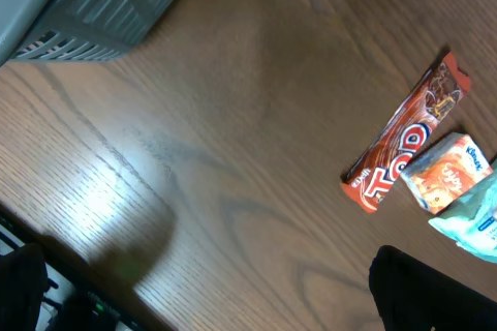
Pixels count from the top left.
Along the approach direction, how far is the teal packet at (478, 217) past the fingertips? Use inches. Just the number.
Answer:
7.9
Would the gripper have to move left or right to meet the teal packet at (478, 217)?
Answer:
right
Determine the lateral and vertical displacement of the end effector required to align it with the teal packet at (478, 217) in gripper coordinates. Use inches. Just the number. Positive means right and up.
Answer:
[10.8, -5.6]
